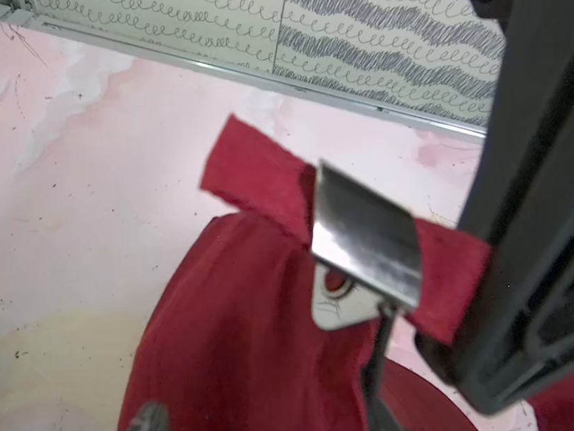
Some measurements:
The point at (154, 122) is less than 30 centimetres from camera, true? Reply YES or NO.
NO

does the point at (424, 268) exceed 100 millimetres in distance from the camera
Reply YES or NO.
NO

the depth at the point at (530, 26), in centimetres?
9.1

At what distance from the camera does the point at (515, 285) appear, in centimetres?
8.0

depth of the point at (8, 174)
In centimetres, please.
37.8

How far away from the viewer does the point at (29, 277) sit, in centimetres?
32.9

